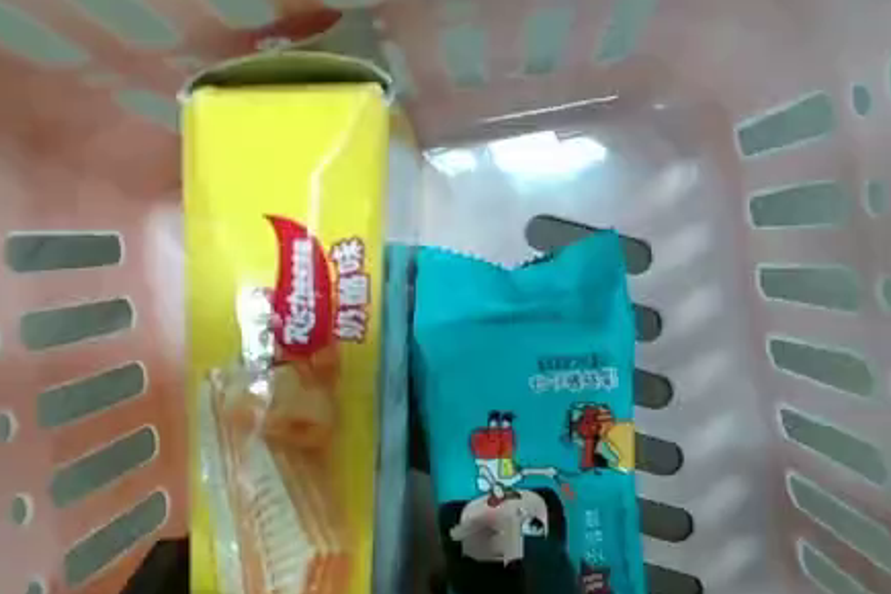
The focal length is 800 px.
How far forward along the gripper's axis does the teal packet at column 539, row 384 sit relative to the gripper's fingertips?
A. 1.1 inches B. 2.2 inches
A
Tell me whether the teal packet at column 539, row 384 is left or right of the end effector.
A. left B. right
B
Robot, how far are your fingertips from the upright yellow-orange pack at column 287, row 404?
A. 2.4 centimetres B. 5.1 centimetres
B
